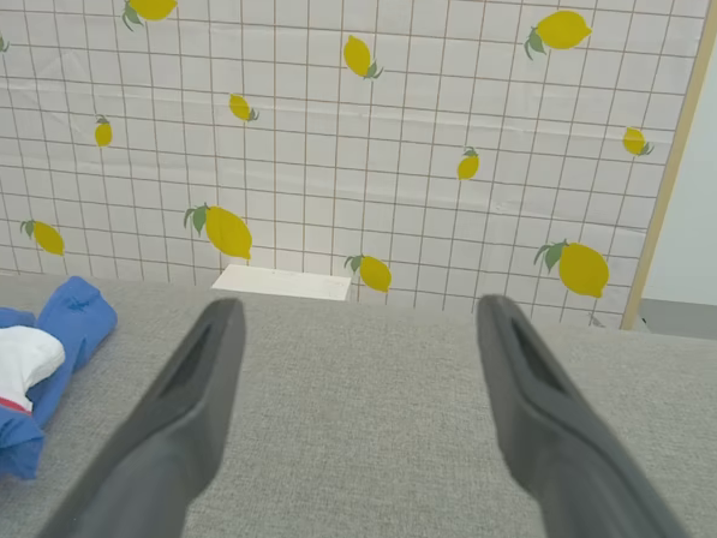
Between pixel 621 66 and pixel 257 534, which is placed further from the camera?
pixel 621 66

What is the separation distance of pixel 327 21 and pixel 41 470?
2.392ft

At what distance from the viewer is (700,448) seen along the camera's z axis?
12.83 inches

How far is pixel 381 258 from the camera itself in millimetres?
984

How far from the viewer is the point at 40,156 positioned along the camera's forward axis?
3.182 feet

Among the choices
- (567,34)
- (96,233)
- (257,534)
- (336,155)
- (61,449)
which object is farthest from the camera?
(96,233)

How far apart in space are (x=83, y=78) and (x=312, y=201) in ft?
1.350

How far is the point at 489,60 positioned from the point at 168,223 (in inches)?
22.95

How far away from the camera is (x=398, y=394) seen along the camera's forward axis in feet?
1.153

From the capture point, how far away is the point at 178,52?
872 millimetres

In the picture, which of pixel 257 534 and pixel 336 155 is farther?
pixel 336 155

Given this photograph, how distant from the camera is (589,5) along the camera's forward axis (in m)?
0.796

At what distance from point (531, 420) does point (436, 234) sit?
884 mm

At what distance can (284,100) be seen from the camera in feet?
2.914

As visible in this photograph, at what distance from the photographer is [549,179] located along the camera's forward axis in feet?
2.951

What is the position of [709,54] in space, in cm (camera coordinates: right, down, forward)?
(47.6, -29.4, 80.4)

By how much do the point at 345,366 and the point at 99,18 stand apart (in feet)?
2.499

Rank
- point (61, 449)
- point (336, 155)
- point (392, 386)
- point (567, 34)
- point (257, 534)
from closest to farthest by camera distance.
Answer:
1. point (257, 534)
2. point (61, 449)
3. point (392, 386)
4. point (567, 34)
5. point (336, 155)

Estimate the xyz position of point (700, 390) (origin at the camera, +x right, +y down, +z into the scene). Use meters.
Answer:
(0.223, 0.079, 0.384)

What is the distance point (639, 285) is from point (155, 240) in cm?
81.8

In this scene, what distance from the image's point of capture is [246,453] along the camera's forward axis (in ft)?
0.971

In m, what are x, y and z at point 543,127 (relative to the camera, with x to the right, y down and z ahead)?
(0.269, -0.209, 0.869)

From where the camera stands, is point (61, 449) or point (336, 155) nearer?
point (61, 449)
